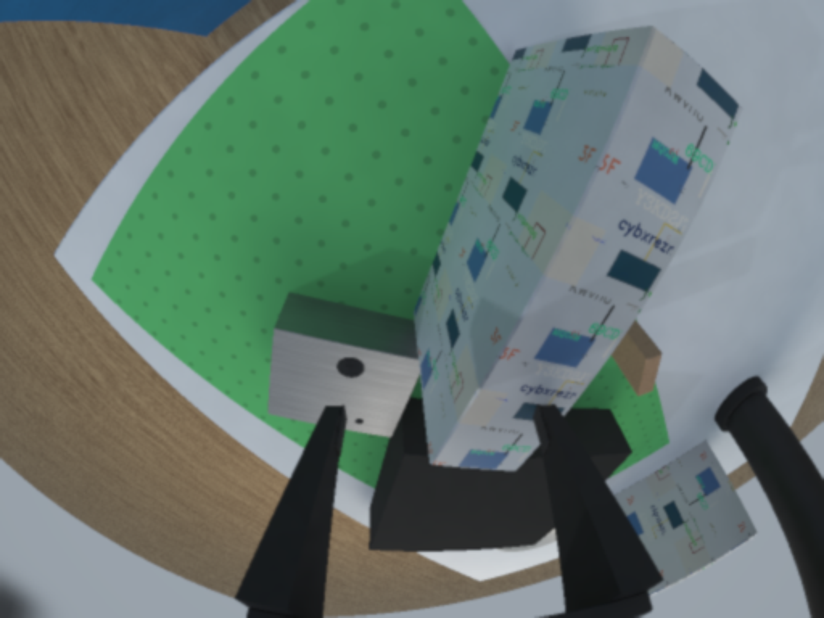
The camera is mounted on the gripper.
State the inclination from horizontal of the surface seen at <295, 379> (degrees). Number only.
0
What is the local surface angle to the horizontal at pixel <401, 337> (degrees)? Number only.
90
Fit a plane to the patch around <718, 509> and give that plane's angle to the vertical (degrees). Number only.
0
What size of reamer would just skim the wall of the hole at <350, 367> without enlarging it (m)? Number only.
0.017
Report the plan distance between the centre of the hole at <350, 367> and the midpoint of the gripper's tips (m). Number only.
0.063
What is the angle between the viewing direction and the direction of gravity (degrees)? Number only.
34
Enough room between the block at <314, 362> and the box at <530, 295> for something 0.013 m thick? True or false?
False.
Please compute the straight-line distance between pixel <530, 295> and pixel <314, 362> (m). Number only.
0.146
